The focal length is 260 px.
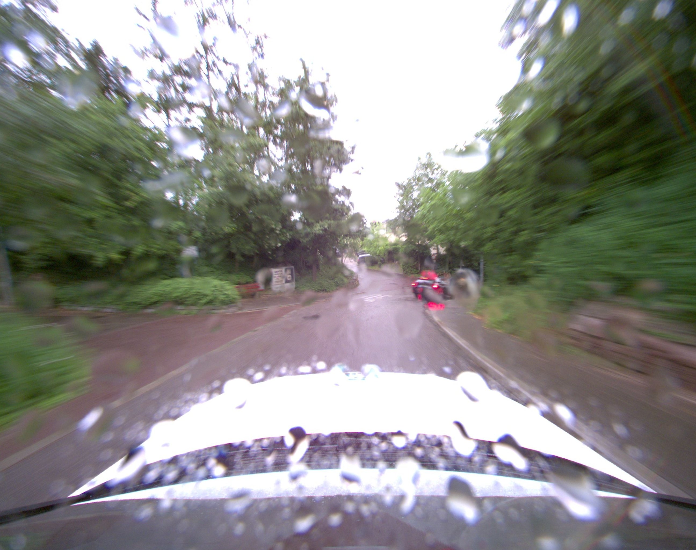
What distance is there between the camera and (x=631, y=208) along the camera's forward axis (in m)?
3.56

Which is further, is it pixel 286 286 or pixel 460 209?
pixel 286 286

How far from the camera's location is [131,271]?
12384 mm

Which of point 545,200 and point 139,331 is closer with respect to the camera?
point 545,200

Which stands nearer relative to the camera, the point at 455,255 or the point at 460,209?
the point at 460,209

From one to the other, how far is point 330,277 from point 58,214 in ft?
51.8

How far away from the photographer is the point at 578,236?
426 centimetres

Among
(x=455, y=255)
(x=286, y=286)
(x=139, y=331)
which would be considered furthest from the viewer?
(x=455, y=255)

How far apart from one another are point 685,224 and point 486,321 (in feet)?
14.0

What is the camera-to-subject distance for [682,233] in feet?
9.73

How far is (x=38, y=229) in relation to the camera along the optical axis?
5140mm

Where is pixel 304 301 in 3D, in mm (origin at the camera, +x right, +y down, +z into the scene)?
(-2525, 1415, 13448)

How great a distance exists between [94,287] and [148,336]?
7.45 m

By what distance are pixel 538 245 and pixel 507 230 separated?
0.98m

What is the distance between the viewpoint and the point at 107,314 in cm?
1087

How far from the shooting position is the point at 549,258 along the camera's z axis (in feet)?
15.9

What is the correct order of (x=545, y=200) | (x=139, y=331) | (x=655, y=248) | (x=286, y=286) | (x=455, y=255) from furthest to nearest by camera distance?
(x=455, y=255) > (x=286, y=286) > (x=139, y=331) > (x=545, y=200) > (x=655, y=248)

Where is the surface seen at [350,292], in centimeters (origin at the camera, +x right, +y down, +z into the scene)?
(-19, 131, 1860)

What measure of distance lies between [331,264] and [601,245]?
20456 millimetres

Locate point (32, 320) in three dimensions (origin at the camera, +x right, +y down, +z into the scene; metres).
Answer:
(-4.28, 0.62, 3.48)

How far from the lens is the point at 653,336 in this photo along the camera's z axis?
324 cm

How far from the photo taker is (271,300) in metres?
13.8

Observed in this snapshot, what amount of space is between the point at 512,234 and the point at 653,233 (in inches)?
134
